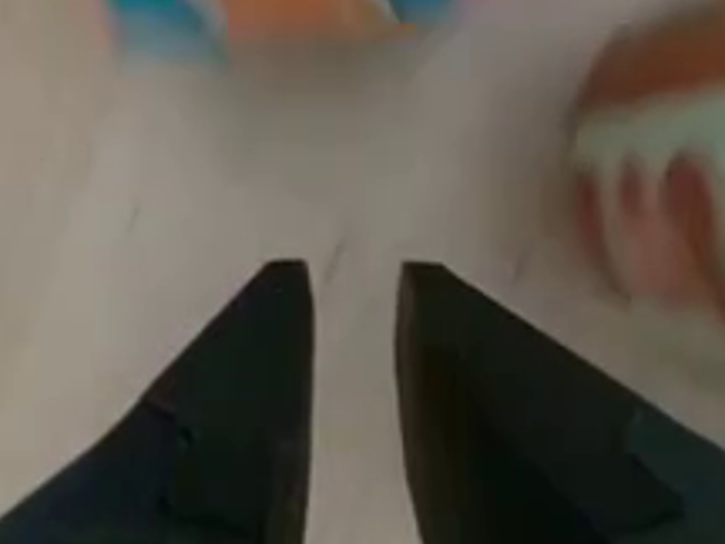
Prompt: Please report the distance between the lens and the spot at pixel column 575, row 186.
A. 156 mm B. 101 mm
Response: A

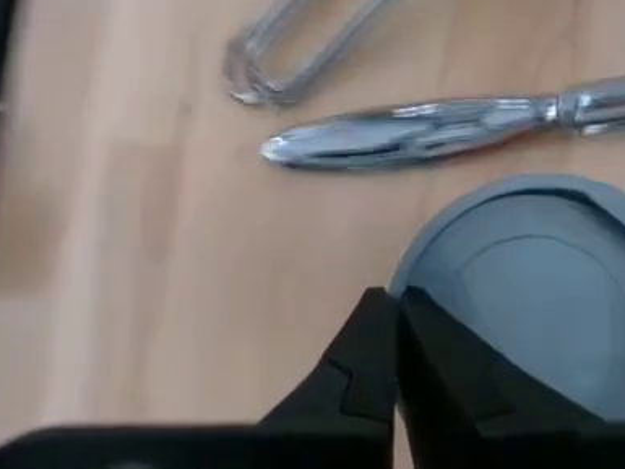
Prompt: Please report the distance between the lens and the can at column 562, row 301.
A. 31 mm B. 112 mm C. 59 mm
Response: B

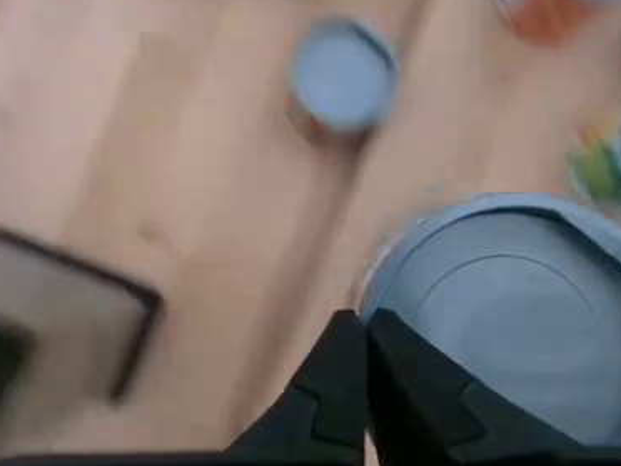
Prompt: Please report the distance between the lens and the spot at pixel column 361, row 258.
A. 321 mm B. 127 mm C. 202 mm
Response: A

